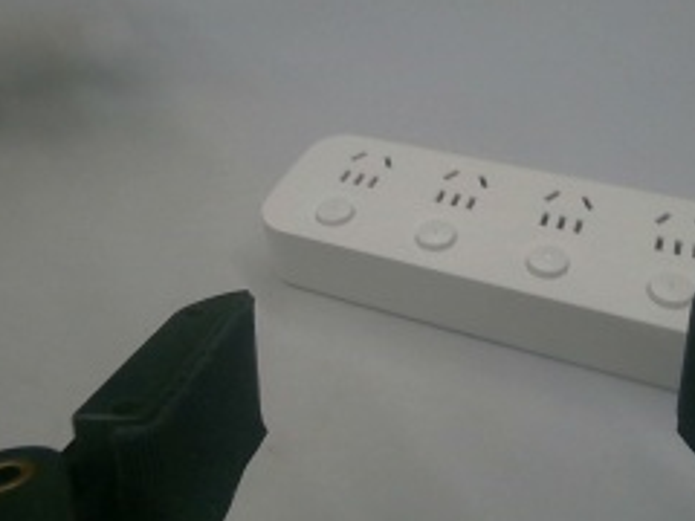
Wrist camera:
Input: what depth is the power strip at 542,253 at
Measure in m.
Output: 0.219 metres.
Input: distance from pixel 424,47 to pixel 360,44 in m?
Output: 0.043 metres.
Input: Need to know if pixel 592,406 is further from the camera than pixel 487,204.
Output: Nope.
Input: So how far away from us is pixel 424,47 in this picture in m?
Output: 0.406 metres.
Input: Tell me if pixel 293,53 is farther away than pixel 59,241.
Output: Yep.
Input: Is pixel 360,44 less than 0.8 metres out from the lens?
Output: Yep.
